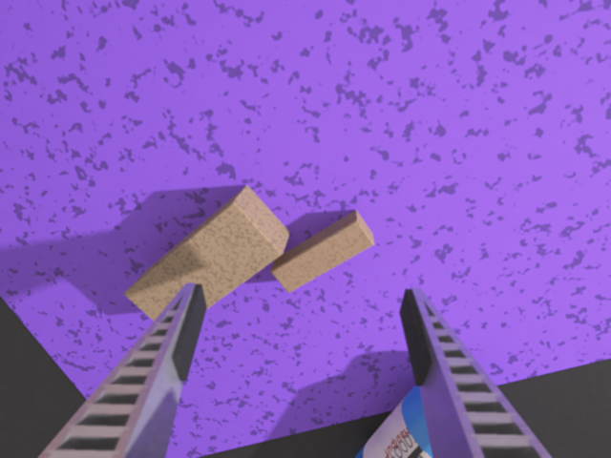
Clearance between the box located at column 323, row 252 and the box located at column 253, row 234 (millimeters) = 8 mm
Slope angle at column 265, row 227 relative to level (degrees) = 89 degrees
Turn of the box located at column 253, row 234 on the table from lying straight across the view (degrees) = 40 degrees
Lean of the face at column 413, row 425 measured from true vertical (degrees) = 26 degrees
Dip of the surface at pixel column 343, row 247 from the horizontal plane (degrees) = 0 degrees
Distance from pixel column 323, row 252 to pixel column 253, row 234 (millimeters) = 40 mm
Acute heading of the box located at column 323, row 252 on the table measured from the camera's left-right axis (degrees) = 35 degrees
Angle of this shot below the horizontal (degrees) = 67 degrees
